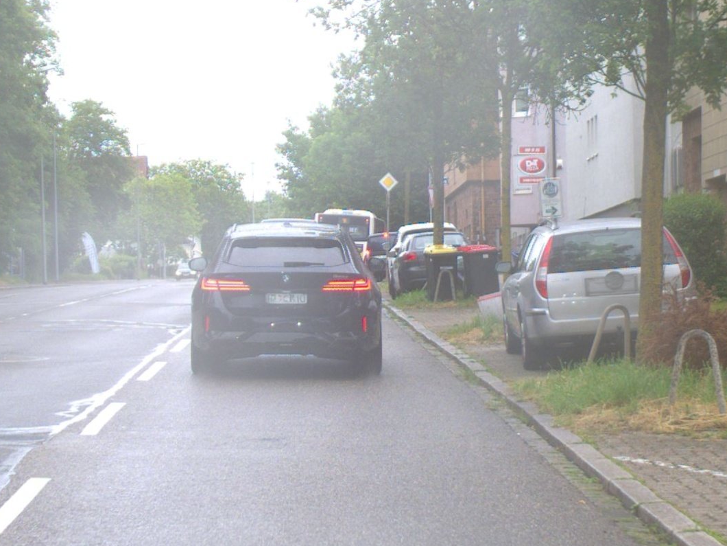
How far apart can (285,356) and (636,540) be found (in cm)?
1085

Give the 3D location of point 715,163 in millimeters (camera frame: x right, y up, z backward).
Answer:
(6884, 2113, -46069)

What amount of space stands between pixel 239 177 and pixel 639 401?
20.1 feet

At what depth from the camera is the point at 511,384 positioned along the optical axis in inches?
849

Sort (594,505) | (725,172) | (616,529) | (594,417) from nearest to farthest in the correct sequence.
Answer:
(616,529) < (594,505) < (594,417) < (725,172)

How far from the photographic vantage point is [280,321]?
22.1m

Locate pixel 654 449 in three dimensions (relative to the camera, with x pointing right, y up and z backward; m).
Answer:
(1.91, -1.15, -15.44)

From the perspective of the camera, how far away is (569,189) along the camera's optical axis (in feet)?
238

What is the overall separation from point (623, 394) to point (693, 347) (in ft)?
3.39

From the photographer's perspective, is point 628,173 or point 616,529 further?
point 628,173

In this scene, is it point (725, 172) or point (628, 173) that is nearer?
point (725, 172)

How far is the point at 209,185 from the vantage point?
2216cm

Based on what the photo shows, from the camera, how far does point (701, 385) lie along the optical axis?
17297mm

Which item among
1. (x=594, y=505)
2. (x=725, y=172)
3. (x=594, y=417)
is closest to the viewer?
(x=594, y=505)

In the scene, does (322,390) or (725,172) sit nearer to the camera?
(322,390)

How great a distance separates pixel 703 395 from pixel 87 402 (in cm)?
506

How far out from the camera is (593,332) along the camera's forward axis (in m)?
22.9

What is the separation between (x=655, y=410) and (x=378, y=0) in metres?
30.1

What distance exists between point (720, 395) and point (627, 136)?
4053cm

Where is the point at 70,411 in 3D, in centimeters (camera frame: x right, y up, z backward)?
(-231, -108, -1853)

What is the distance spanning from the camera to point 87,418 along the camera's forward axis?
18.0 meters

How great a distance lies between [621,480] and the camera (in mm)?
13651

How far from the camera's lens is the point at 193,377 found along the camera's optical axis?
22193mm
